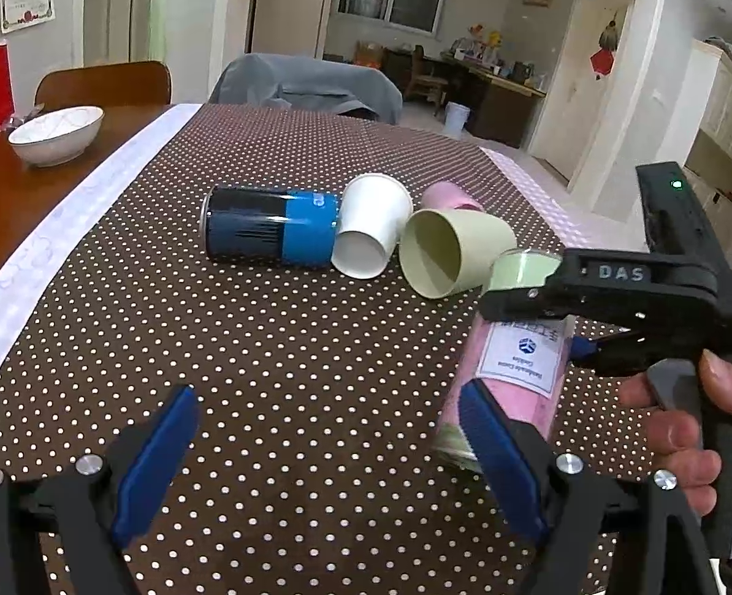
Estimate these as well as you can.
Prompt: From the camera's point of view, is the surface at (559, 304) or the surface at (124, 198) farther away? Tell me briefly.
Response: Looks like the surface at (124, 198).

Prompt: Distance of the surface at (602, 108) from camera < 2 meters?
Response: Nope

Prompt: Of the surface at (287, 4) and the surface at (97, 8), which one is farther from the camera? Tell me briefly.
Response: Farther: the surface at (287, 4)

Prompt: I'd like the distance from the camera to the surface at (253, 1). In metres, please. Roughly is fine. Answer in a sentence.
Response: The camera is 2.7 meters from the surface at (253, 1).

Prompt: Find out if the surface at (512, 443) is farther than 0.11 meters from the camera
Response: Nope

